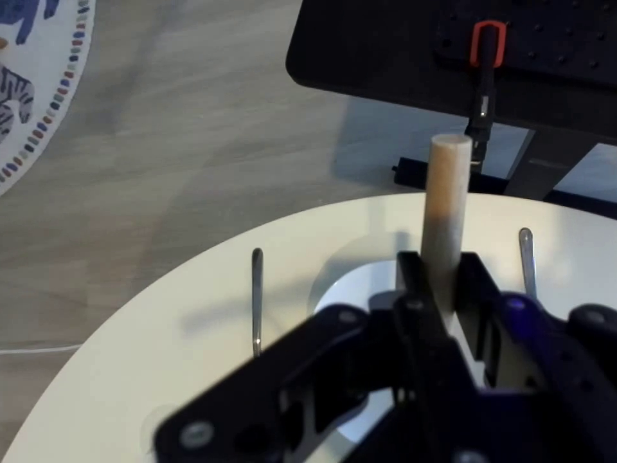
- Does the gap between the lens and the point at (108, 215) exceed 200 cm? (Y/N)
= N
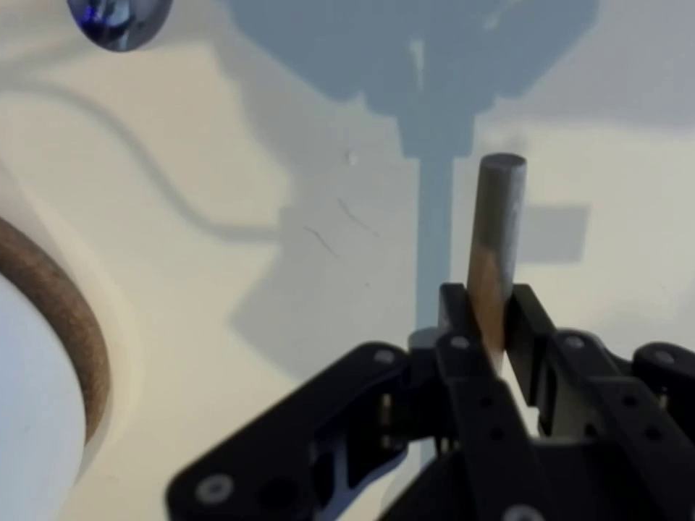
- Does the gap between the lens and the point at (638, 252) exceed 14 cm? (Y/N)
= Y
